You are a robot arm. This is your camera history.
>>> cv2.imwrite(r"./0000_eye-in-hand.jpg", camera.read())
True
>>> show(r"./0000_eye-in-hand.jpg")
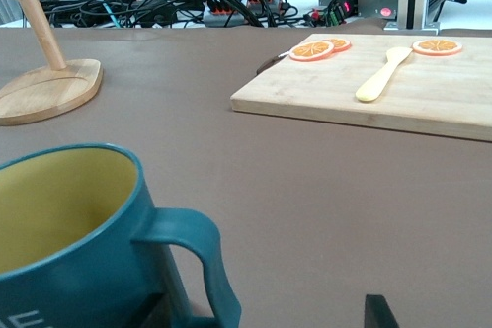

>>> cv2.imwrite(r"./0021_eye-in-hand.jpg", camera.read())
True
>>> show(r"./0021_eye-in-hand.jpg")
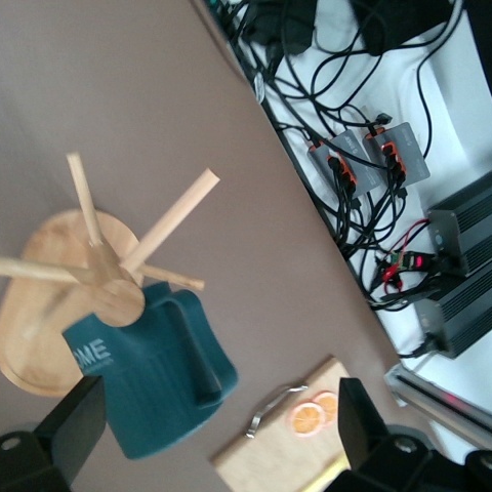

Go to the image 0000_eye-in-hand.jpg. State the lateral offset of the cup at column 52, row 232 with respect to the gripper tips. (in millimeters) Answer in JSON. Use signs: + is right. {"right_mm": -108}
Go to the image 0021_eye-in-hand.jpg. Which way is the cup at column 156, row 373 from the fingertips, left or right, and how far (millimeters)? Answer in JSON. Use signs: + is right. {"right_mm": -37}
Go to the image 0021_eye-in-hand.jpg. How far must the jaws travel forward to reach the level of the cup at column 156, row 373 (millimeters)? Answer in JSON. {"result_mm": 45}
